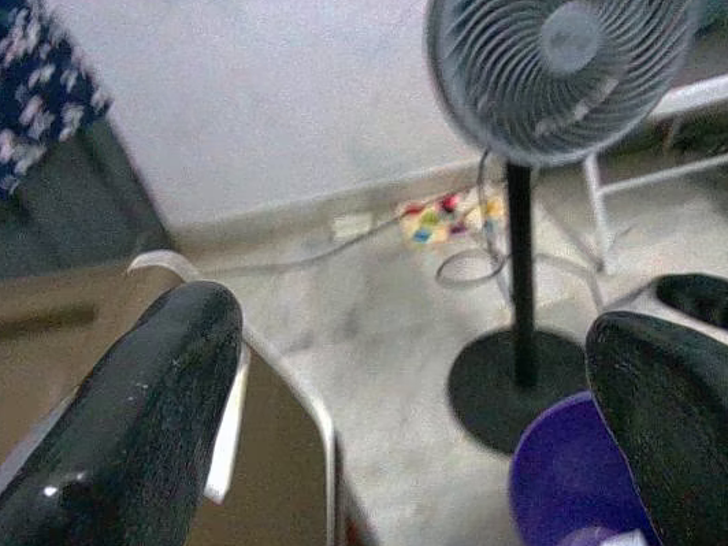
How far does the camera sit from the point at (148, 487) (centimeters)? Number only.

6.5

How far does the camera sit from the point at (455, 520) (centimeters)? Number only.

85.8

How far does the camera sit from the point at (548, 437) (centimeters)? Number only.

65.6

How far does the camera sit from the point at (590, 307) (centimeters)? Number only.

111.1

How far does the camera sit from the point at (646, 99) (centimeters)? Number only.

56.6

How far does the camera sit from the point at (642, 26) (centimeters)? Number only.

53.8

